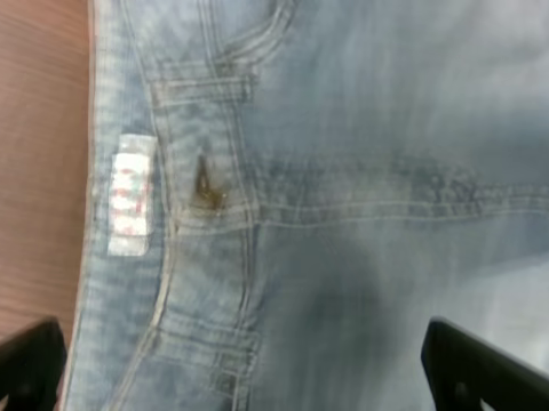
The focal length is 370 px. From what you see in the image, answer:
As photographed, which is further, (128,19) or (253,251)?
(253,251)

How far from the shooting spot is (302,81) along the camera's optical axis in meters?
0.208

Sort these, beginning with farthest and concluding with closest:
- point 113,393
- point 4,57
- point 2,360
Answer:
point 113,393 > point 4,57 > point 2,360

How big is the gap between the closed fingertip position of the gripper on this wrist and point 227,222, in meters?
0.112

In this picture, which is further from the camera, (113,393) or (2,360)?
(113,393)

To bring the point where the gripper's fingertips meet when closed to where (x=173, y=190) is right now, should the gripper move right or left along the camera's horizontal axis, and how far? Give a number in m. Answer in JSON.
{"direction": "left", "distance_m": 0.045}

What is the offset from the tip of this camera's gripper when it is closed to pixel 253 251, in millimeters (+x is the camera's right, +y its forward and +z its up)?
(-4, 114, 8)

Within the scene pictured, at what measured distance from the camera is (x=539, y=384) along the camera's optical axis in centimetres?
6.7

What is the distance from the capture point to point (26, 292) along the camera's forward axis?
0.172 m

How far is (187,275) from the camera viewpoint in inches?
7.77

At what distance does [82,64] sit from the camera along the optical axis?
6.71 inches

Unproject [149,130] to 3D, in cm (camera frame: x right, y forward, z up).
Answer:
(-6.4, 18.4, 3.8)

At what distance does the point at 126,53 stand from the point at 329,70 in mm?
110

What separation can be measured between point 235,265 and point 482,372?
0.144 metres

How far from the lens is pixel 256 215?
0.207 meters

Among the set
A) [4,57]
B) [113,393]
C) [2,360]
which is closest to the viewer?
[2,360]

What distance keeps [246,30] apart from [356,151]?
9.2cm

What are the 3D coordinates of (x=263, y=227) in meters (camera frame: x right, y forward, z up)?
(-0.006, 0.209, -0.013)

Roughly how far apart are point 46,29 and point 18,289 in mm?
125

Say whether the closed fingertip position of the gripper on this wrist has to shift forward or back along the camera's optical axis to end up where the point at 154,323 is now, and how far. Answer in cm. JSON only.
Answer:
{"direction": "forward", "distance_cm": 9.9}

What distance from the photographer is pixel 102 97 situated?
17.5cm

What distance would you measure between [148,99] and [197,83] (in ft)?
0.086

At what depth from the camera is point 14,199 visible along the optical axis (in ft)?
0.544

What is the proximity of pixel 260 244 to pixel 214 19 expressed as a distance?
0.121m

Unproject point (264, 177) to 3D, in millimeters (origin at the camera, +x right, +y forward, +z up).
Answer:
(-6, 207, 16)

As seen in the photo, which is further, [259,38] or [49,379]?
[259,38]

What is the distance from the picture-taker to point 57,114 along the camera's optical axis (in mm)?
169
